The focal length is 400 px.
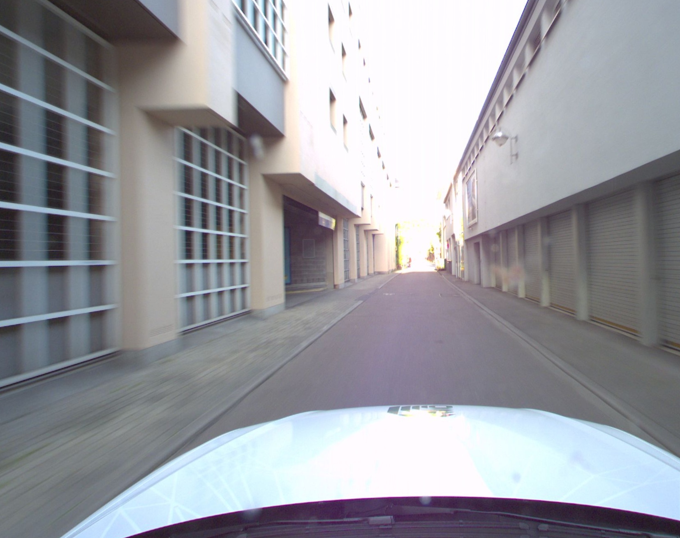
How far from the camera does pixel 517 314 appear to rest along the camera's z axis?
380 inches

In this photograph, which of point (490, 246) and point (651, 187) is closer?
point (651, 187)

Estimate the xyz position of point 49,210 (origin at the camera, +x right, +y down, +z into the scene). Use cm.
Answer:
(-326, -69, 534)

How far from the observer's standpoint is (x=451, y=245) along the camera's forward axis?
36.5 meters

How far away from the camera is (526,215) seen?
34.3ft

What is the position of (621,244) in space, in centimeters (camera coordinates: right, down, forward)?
(528, -44, 663)

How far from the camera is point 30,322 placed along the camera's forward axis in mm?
5168

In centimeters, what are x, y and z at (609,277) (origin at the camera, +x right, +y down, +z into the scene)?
(542, 19, 716)

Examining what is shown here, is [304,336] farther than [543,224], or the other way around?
[543,224]

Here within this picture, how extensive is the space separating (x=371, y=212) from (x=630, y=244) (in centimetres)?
1949

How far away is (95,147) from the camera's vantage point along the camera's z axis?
6.39 metres

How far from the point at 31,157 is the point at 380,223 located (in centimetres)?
3014

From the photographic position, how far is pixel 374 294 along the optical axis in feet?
55.9

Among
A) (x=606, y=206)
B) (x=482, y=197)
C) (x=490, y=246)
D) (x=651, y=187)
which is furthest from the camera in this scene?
(x=490, y=246)

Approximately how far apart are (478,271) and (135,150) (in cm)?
1876

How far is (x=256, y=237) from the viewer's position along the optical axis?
35.1ft

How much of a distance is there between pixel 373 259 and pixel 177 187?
28.2 m

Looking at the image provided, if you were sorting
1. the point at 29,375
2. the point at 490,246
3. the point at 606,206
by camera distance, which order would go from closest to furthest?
the point at 29,375 → the point at 606,206 → the point at 490,246

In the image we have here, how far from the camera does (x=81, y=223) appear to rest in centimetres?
575

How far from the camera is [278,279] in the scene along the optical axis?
38.5 feet

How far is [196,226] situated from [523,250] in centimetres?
1057

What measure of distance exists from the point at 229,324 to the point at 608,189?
818cm

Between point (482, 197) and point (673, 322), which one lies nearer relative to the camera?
point (673, 322)
